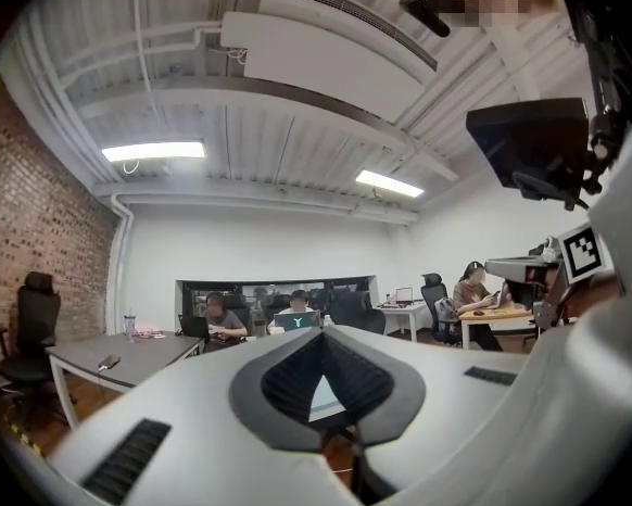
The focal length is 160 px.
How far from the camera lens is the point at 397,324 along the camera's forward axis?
9.521ft

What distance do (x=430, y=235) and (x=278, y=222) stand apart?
2.77 metres

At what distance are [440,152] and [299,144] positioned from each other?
2.07 metres

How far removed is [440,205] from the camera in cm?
253.7

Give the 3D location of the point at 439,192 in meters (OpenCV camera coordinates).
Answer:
(2.201, -1.047, 2.438)

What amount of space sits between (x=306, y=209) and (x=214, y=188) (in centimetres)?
128.7

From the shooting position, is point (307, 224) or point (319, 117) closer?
point (319, 117)

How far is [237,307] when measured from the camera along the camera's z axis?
189.6 cm

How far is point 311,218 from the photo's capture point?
2.83m

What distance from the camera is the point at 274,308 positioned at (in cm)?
194.9

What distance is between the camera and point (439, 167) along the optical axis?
1.83 metres

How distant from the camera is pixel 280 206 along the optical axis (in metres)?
2.20

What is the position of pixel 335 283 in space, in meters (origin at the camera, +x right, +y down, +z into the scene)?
(0.347, 0.564, 2.949)

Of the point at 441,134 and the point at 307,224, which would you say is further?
the point at 307,224

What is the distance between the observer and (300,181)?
2492mm

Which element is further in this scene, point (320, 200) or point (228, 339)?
point (320, 200)

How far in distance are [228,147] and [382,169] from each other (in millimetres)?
2217
